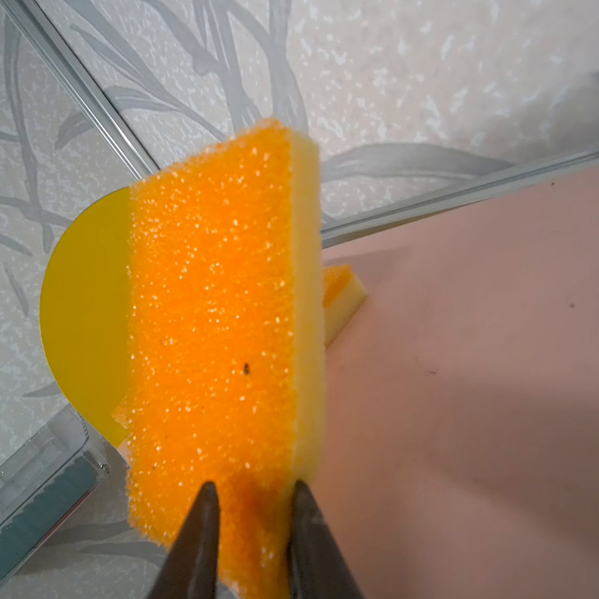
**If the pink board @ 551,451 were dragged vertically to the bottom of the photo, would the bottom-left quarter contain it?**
no

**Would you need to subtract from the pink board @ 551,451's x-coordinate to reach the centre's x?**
yes

